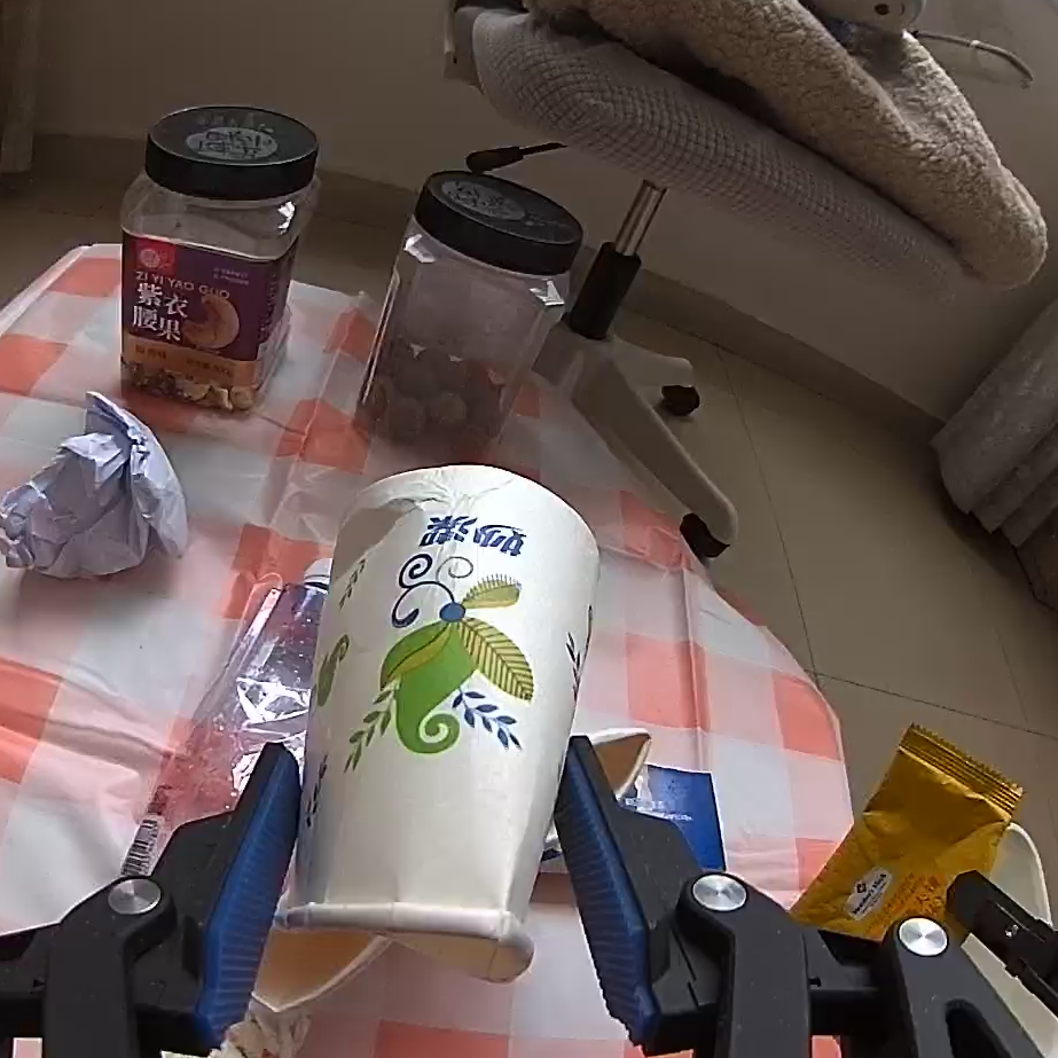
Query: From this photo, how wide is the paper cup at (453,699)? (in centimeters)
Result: 4.2 cm
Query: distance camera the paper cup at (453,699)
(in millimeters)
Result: 100 mm
